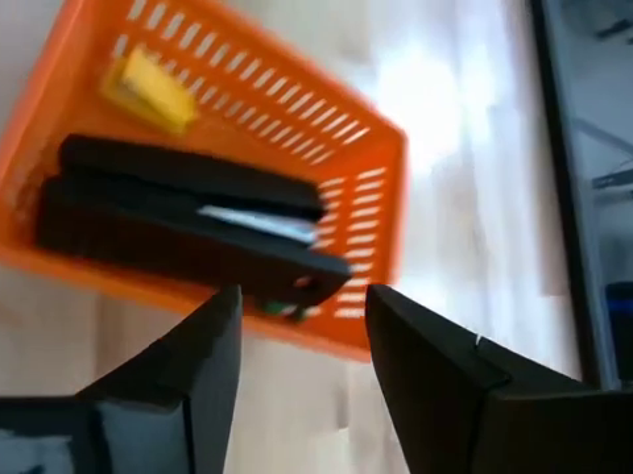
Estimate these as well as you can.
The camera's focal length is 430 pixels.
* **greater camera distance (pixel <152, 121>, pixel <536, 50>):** Pixel <536, 50>.
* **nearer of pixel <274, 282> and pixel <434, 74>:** Pixel <274, 282>.
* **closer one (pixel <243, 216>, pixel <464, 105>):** Pixel <243, 216>.
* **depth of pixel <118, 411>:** 3.5cm.
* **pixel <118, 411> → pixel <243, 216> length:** 14.3cm.
